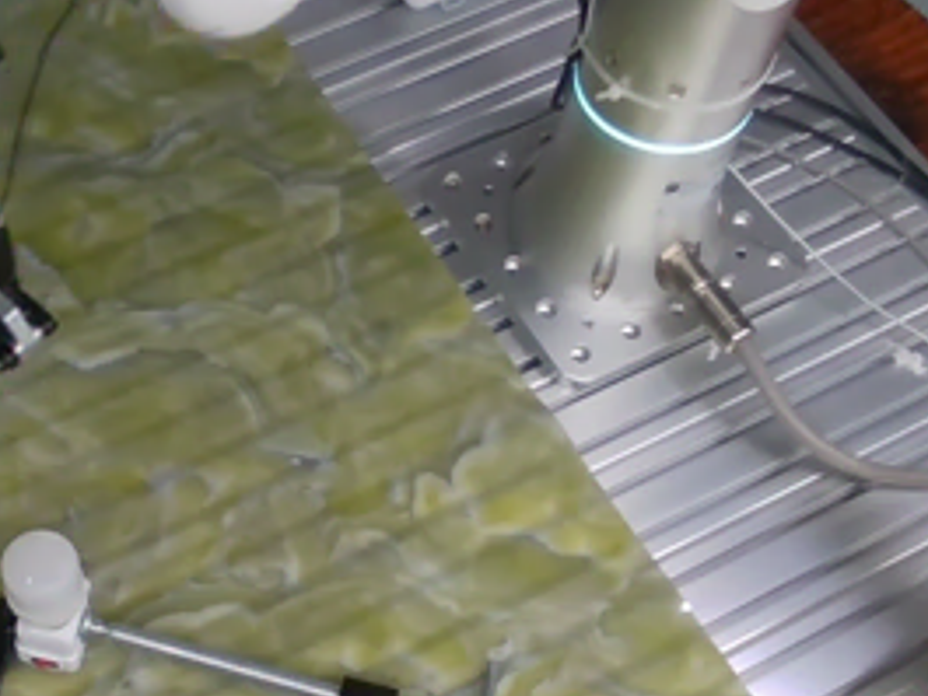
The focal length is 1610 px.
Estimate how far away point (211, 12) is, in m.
0.626
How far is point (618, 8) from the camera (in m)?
1.020
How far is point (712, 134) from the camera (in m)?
1.075
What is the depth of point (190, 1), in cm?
62.0
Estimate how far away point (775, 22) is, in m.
1.000
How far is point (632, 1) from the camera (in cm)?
100.6
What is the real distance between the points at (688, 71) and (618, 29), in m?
0.052
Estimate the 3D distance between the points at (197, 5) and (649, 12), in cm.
47.3
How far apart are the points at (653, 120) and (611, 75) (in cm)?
4.1
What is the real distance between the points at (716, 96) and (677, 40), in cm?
5.8
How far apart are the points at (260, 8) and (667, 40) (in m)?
0.453
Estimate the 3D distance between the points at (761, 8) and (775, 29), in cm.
3.7
